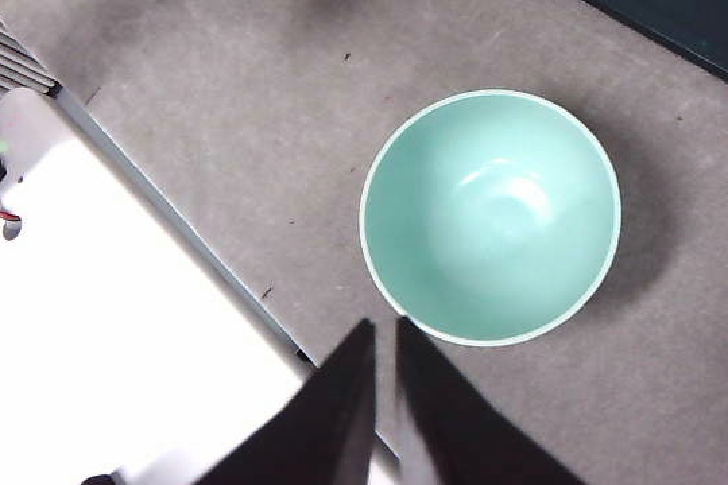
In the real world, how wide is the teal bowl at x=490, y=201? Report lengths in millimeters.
Around 119 mm
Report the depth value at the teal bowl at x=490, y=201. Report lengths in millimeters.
Around 334 mm
